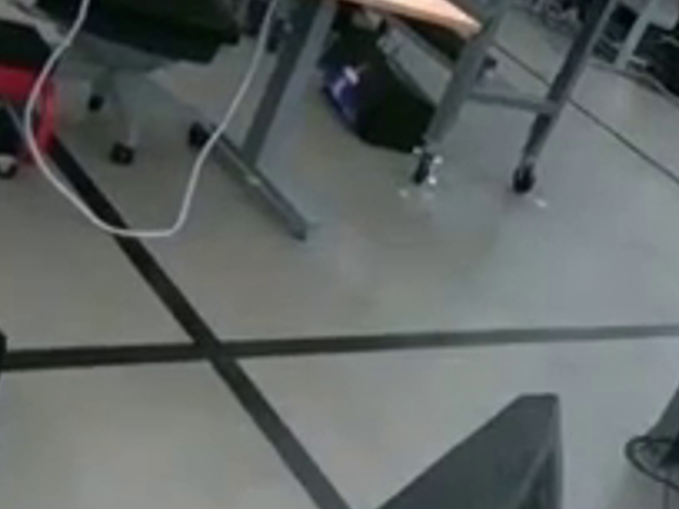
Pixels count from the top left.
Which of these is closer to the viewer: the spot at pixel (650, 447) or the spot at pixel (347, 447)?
Should be the spot at pixel (347, 447).
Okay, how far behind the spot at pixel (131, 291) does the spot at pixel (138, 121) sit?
3.0 ft farther.
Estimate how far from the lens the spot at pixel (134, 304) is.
Estimated at 8.9 ft.
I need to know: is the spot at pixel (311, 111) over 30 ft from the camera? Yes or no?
no
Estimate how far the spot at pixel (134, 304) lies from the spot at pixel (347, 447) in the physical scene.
Straight line: 2.0 ft.
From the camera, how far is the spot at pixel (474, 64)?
12.9 ft or so.
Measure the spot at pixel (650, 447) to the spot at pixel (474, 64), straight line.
The distance is about 5.3 ft.
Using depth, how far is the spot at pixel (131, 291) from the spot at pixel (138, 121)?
Best guess: 3.4 ft.
